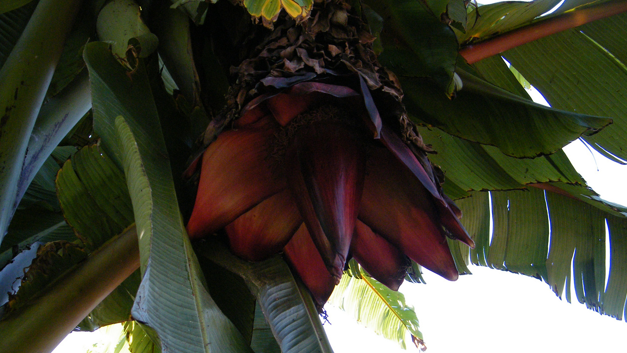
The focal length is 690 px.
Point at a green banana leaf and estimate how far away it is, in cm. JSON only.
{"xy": [497, 117], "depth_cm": 127.8}
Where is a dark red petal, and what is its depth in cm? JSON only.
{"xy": [328, 185], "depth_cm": 98.4}
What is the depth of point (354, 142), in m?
1.005
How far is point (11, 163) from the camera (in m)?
1.095
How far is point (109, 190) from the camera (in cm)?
112.1
